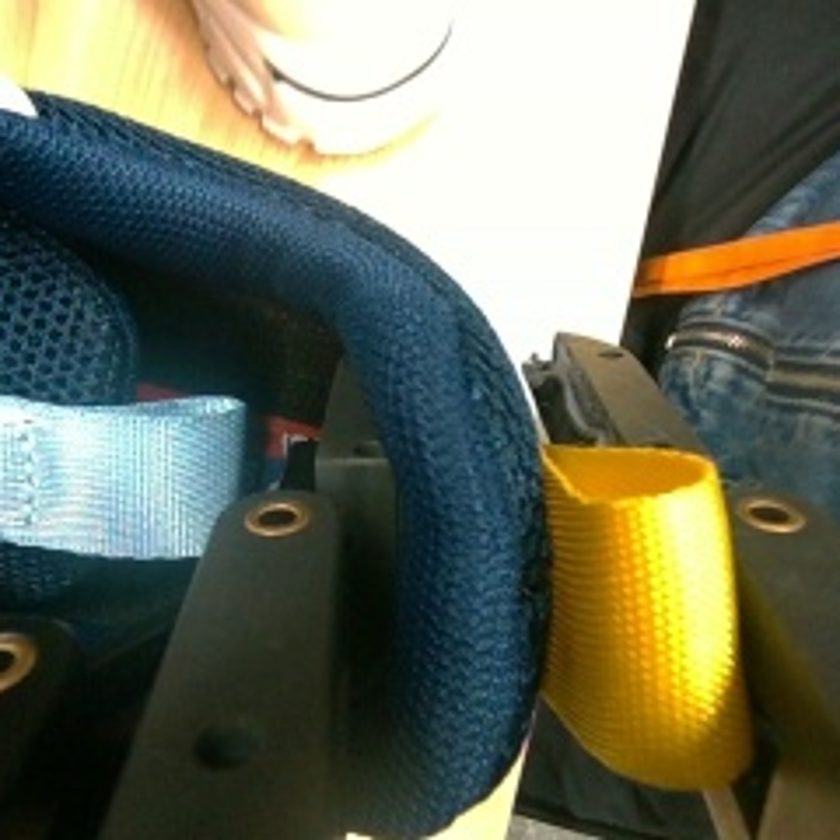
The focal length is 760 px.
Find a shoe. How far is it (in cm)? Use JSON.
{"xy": [330, 64], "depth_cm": 22.6}
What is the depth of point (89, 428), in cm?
10.0
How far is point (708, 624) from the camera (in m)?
0.07
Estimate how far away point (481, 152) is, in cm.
27.4
